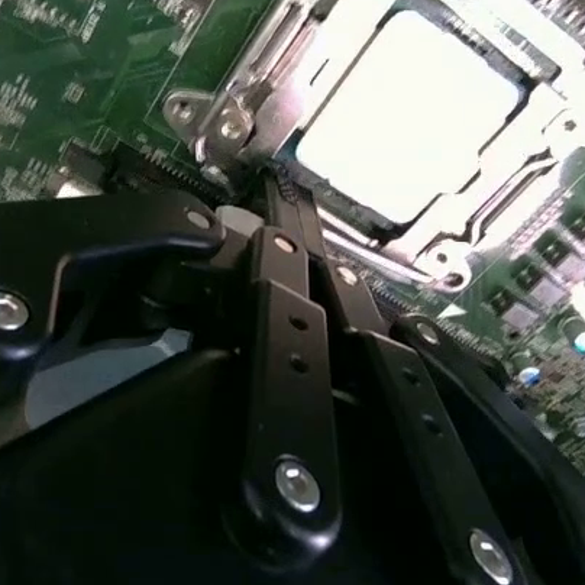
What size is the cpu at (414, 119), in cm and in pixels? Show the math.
Real size ≈ 4.4 cm
Endpoints: (355, 200), (467, 48)
Apparent size = √((467 - 355)² + (200 - 48)²) = 189 px
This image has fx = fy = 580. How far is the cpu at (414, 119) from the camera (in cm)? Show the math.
Distance = focal length × real size / apparent size = 580 × 4.4 / 189 = 13.5 cm
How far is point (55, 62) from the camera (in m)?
0.143
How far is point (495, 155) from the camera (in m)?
0.146
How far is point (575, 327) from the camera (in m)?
0.176
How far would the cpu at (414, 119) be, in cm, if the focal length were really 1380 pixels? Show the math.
Distance = focal length × real size / apparent size = 1380 × 4.4 / 189 = 32.1 cm
